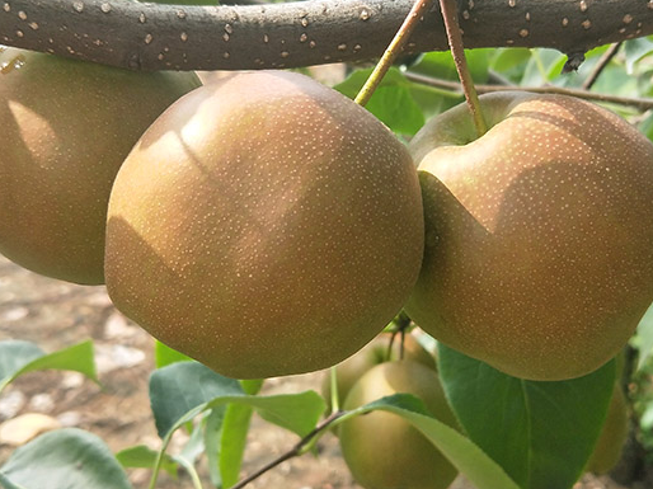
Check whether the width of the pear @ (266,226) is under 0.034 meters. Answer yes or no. No.
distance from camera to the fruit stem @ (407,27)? 0.34 meters.
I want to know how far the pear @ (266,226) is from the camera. 0.33 meters.
